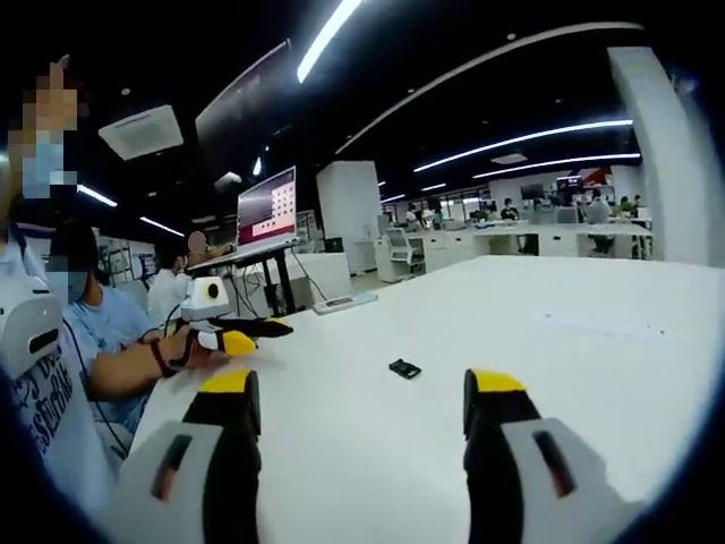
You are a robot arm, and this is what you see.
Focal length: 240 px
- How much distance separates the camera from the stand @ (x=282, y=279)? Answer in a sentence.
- The distance between the lens and the stand @ (x=282, y=279) is 2.9 feet.
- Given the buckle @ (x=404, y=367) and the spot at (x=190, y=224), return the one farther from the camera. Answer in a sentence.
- Out of the buckle @ (x=404, y=367) and the spot at (x=190, y=224), the one further from the camera is the spot at (x=190, y=224).
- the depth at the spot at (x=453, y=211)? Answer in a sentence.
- From the viewpoint of this photo, the spot at (x=453, y=211) is 15.8 feet away.
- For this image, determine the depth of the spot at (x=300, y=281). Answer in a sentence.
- From the lens, the spot at (x=300, y=281) is about 6.7 feet away.
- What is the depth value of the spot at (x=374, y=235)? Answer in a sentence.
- From where the picture was taken, the spot at (x=374, y=235) is about 15.9 feet away.
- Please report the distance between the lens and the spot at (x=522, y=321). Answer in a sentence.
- The photo places the spot at (x=522, y=321) at a depth of 1.0 feet.
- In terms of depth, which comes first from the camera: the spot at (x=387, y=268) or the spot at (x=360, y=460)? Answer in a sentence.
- Looking at the spot at (x=387, y=268) and the spot at (x=360, y=460), the camera sits closer to the spot at (x=360, y=460).
